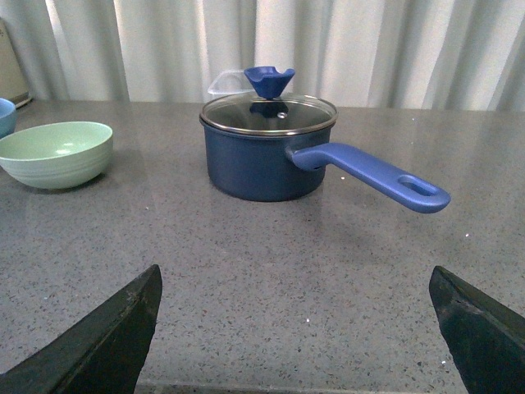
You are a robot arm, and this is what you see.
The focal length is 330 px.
Which way is the long blue handle located at (413,192), left or right of the gripper jaws? -> Going by the photo, right.
Looking at the image, how far left or right of the fingertips is the green bowl located at (64,167)? -> Something like 23.9 centimetres to the left.
How deep is the pot located at (271,149) relative to the fingertips, in the gripper's pointing direction? -> Close to 25.8 centimetres.
how far forward must the claw go to be level with the long blue handle located at (413,192) -> 12.2 centimetres or so.
